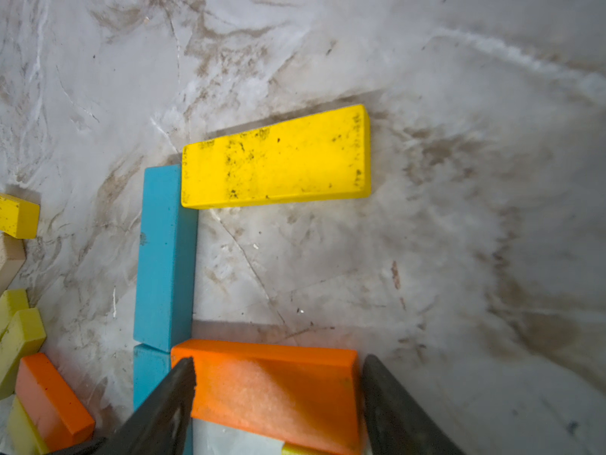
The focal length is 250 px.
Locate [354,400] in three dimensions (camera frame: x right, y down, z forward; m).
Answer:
(0.017, 0.055, 0.088)

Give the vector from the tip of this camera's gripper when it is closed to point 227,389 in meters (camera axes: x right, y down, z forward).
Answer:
(-0.024, 0.015, 0.012)

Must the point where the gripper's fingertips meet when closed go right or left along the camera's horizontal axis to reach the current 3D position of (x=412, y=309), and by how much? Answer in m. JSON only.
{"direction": "right", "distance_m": 0.048}

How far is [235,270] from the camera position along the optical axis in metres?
0.12

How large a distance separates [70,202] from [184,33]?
0.15m

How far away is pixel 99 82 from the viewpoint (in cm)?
18.3

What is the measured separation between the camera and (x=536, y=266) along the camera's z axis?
0.09m

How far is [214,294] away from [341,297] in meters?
0.07

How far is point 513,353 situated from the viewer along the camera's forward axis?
0.281ft

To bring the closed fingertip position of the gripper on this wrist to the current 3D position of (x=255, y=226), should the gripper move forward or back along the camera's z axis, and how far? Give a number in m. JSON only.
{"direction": "forward", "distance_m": 0.027}

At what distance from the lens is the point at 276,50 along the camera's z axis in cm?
12.4

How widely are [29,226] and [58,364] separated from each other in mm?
117

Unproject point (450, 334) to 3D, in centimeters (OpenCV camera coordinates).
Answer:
(4.9, 3.4, 9.2)

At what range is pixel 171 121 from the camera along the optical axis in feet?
0.49

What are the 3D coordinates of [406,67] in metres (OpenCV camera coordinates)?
(0.039, -0.057, 0.101)

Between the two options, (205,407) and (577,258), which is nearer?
(577,258)

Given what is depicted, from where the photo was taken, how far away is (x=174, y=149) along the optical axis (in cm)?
14.7

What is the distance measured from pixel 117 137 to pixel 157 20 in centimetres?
7.8

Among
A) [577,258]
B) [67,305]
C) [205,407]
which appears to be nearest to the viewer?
[577,258]

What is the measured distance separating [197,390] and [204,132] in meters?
0.12

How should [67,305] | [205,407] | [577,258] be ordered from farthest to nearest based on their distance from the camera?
[67,305] → [205,407] → [577,258]

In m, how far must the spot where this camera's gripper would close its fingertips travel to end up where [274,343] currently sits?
0.02

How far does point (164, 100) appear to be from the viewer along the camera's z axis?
0.503ft

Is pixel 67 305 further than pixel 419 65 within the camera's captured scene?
Yes

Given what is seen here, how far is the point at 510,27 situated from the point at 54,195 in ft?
1.01

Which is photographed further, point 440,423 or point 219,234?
point 219,234

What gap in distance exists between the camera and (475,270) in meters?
0.09
